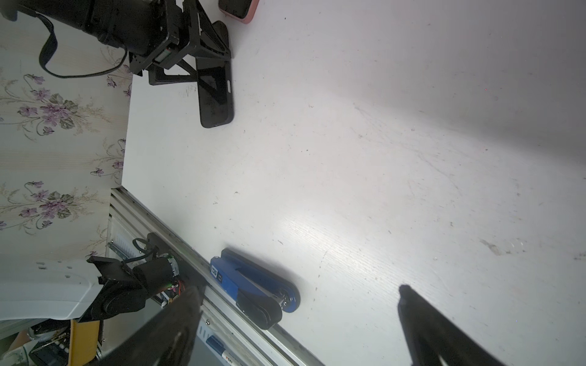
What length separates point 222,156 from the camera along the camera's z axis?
358mm

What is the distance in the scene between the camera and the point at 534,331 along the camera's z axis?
18.4 centimetres

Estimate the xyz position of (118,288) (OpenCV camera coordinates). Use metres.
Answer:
(-0.288, 0.162, 0.335)

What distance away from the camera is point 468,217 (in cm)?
20.1

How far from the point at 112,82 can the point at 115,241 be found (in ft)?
1.290

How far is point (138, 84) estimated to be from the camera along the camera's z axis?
0.476 m

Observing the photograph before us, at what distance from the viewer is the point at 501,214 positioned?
0.189 m

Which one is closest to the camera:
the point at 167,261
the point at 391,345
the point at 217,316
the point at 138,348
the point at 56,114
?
the point at 138,348

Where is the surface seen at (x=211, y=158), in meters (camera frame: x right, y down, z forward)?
(-0.152, -0.040, 0.372)

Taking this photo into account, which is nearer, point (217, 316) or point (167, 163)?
point (217, 316)

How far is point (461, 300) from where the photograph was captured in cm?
20.8

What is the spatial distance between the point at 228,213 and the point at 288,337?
0.206 metres

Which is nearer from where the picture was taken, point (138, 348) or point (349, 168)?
point (138, 348)

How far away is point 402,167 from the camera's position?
0.225 m

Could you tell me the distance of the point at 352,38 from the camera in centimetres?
24.3

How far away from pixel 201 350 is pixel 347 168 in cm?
44.6

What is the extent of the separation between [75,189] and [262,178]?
0.538 m

